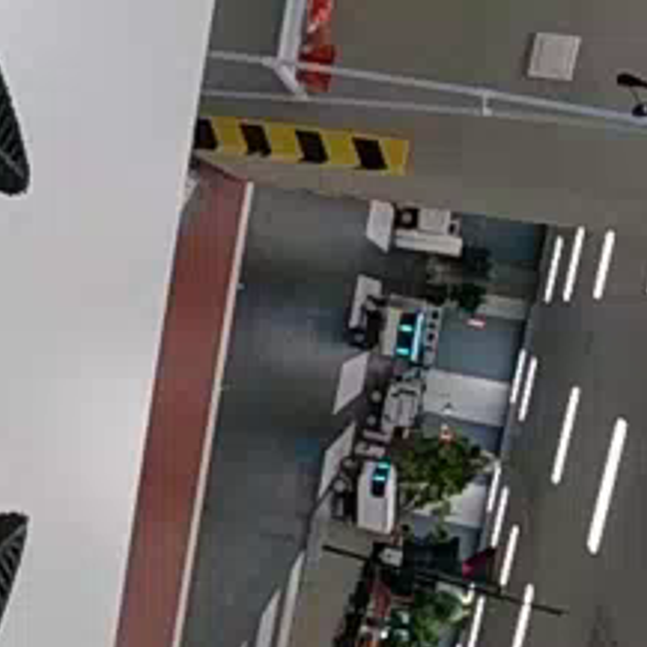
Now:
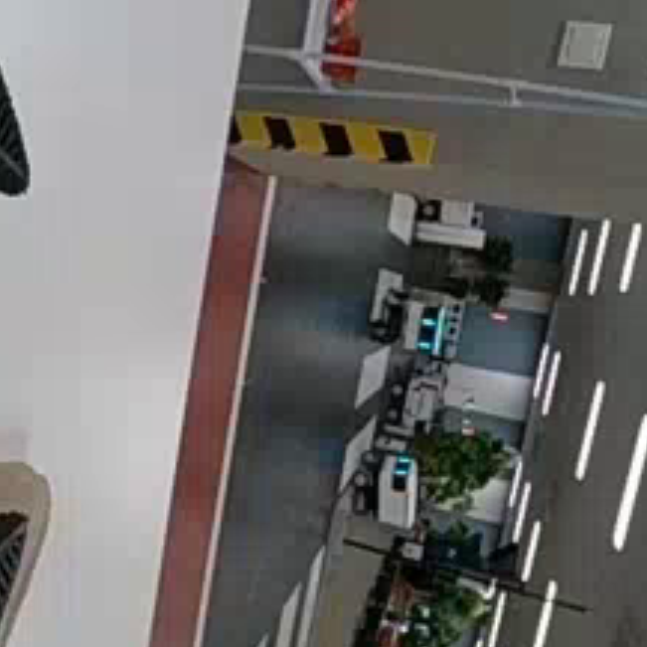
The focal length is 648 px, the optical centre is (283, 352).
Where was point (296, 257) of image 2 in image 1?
[273, 264]
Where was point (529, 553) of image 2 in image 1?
[507, 557]
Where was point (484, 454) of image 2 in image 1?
[462, 459]
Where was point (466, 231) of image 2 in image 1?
[443, 238]
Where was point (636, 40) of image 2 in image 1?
[603, 52]
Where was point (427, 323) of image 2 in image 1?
[405, 329]
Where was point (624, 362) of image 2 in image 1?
[598, 367]
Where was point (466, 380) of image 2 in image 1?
[443, 385]
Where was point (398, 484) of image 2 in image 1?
[376, 490]
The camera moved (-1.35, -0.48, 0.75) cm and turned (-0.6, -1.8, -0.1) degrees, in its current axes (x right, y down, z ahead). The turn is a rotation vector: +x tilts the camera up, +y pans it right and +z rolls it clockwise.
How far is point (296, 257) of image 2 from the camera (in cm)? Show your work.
Same point in image 1: (273, 264)
Lens distortion: small
Corrected for the turn = (273, 264) rotated by (0.6, 1.8, 0.1) degrees = (294, 257)
Parallax in x = 294 − 296 = -2 px, too small to triangulate
Estimated depth ≈ 373.4 cm
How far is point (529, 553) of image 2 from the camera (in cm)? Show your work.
Same point in image 1: (507, 557)
Lens distortion: small
Corrected for the turn = (507, 557) rotated by (0.6, 1.8, 0.1) degrees = (529, 552)
Parallax in y = 552 − 553 = -1 px, too small to triangulate
Estimated depth ≈ 990.4 cm
